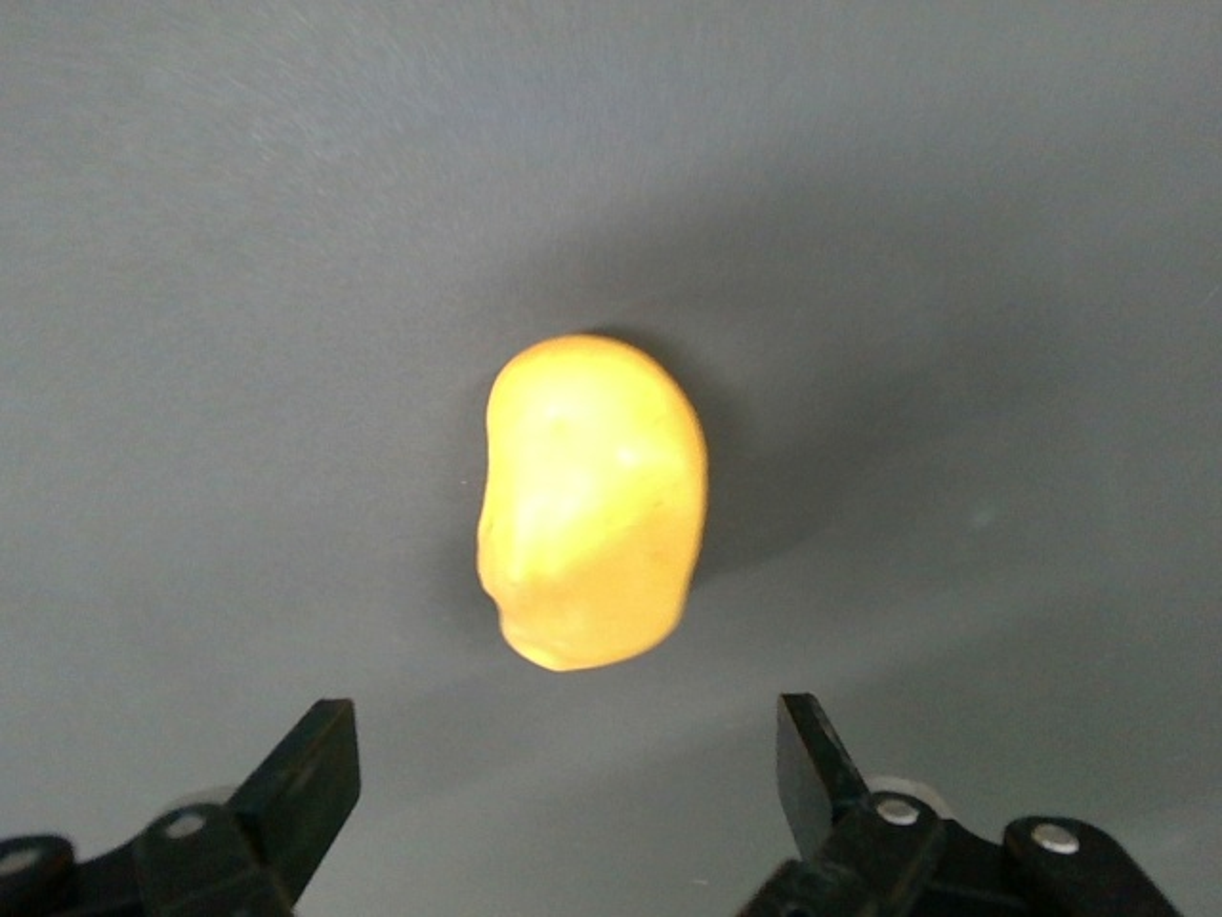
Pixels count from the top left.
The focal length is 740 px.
Q: Width of the potato seen at x=590, y=501 please. Tell me briefly.
A: Side to side, the width of the potato seen at x=590, y=501 is about 5.8 cm.
Q: how long the potato seen at x=590, y=501 in real life
Tell me briefly.
A: At its longest, the potato seen at x=590, y=501 measures roughly 8.8 cm.
Q: What's the distance from my viewpoint to the potato seen at x=590, y=501? Tell me briefly.
A: The distance between the lens and the potato seen at x=590, y=501 is 17.9 cm.
